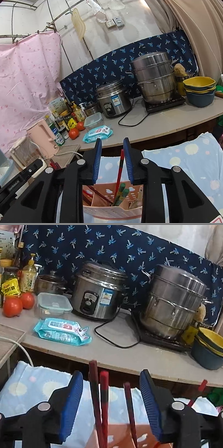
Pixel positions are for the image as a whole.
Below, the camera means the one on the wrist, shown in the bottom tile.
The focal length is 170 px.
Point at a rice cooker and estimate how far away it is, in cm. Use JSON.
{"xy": [99, 294], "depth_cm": 74.2}
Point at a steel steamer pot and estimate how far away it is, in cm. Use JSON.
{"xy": [173, 305], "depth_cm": 68.6}
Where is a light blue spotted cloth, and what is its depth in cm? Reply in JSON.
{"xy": [33, 391], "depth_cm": 35.2}
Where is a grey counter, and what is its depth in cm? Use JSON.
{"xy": [82, 352], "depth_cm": 54.9}
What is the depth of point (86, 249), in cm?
92.3
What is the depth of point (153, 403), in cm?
8.4
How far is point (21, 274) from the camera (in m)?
0.77
